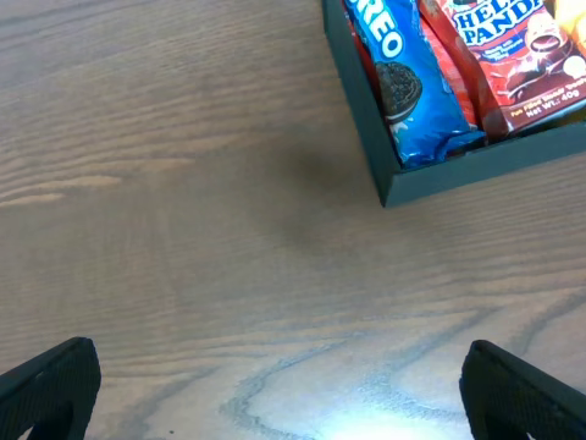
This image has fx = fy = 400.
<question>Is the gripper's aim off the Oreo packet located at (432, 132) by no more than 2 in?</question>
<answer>nope</answer>
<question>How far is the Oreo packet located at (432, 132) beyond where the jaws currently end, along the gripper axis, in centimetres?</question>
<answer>16.7 cm</answer>
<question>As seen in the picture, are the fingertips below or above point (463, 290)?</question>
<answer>below</answer>
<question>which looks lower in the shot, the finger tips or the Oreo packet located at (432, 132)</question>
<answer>the finger tips</answer>
